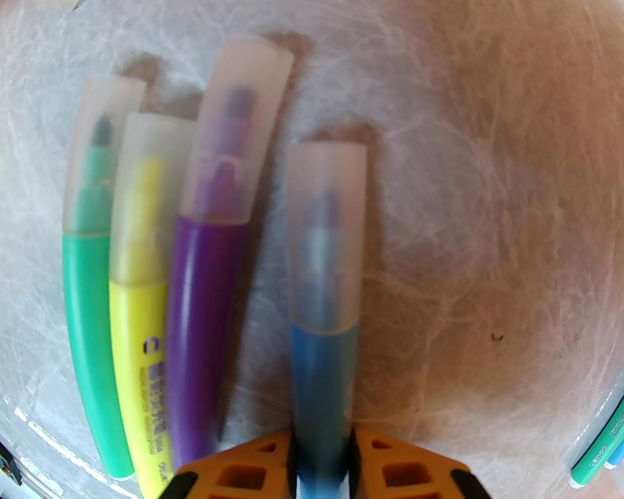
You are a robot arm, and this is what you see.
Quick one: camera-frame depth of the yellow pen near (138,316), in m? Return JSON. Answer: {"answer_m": 0.064}
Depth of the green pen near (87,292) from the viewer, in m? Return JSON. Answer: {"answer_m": 0.062}
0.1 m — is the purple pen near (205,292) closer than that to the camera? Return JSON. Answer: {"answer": true}
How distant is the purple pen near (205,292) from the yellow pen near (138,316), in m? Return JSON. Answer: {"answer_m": 0.018}
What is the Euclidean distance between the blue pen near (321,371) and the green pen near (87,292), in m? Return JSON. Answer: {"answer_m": 0.057}
